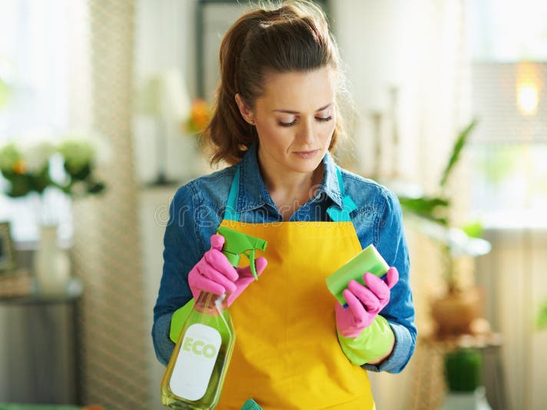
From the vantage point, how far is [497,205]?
342 centimetres

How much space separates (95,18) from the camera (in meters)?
3.17

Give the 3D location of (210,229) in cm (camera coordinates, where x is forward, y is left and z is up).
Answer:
(115, 11, -4)

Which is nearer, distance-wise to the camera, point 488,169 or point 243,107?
point 243,107

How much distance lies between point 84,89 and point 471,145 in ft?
6.11

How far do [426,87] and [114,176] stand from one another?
60.4 inches

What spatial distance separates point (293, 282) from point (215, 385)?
220 mm

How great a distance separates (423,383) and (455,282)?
0.58m

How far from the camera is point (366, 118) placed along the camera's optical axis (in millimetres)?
3254

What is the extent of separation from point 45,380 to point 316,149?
2.57m

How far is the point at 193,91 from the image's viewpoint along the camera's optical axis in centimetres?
332

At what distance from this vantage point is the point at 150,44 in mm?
3279

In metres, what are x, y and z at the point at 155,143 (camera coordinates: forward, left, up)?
(3.35, 0.58, 0.30)

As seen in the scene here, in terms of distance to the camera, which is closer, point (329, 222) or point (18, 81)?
point (329, 222)

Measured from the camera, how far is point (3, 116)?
3.38 metres

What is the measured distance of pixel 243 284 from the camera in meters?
1.03

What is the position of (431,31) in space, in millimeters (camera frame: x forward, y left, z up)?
(3210, -747, 819)

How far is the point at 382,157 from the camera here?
326 centimetres

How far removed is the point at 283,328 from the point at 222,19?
8.00 ft

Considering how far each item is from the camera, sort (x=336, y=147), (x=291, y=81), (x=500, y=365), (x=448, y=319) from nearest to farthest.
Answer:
(x=291, y=81) < (x=336, y=147) < (x=448, y=319) < (x=500, y=365)

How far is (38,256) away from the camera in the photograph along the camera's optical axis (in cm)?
302

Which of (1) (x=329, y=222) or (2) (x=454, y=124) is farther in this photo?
(2) (x=454, y=124)

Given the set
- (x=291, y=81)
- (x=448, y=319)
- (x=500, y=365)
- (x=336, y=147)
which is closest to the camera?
(x=291, y=81)
